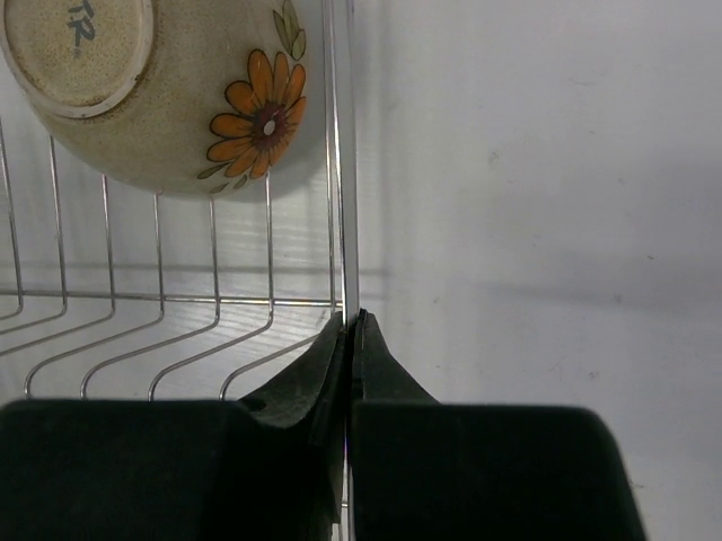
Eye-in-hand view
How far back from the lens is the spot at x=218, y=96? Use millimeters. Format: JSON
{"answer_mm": 152}
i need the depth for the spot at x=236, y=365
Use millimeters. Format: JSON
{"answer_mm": 257}
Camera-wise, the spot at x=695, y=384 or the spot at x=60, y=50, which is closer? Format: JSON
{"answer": "spot at x=60, y=50"}
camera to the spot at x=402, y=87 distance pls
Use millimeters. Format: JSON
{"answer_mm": 211}
